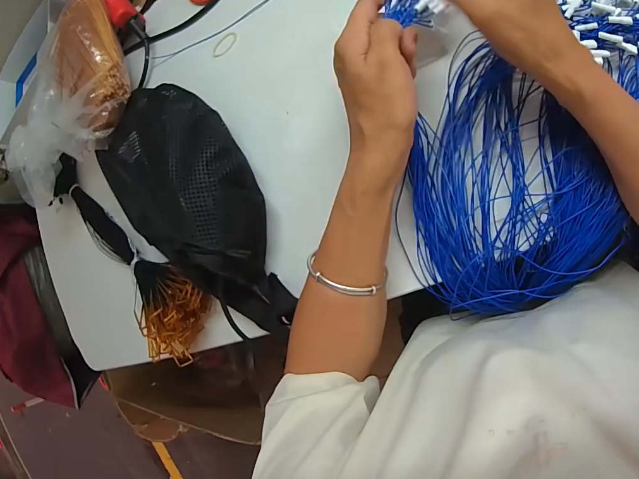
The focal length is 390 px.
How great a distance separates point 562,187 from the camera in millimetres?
261

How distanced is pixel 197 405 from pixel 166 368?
0.475ft

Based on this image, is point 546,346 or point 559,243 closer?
point 546,346

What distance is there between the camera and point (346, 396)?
284 millimetres

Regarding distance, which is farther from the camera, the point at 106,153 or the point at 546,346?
the point at 106,153

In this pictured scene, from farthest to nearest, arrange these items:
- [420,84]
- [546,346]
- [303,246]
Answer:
[303,246] → [420,84] → [546,346]

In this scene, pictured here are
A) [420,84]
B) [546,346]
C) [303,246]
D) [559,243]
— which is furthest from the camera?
[303,246]

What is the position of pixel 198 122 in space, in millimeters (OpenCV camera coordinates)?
(-116, -104, 339)

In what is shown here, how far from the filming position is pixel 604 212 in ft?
0.815

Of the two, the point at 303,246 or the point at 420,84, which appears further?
the point at 303,246

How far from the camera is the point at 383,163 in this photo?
250 mm

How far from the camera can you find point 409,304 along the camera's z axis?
576 millimetres

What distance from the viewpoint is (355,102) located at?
0.790 ft

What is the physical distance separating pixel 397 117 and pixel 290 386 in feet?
0.755

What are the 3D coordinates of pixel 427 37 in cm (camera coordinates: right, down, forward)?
(9.0, -17.7, 29.9)

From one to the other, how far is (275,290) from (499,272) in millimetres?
213

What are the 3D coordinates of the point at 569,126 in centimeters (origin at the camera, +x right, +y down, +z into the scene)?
(19.9, -8.9, 25.6)

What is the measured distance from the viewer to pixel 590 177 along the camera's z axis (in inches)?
9.82

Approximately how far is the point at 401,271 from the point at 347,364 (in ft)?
0.308

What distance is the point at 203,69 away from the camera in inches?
15.62

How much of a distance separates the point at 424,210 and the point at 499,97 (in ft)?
0.373

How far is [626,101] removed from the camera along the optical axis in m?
0.180

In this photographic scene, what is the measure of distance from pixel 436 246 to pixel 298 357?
150 mm
